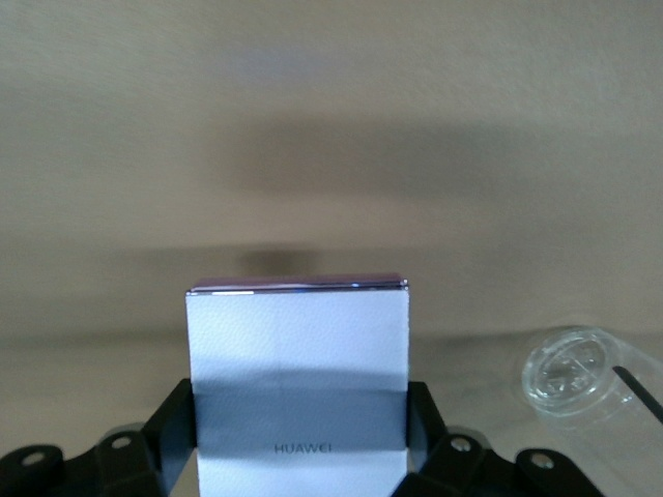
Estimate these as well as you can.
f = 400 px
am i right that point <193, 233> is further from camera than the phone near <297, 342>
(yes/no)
Yes.
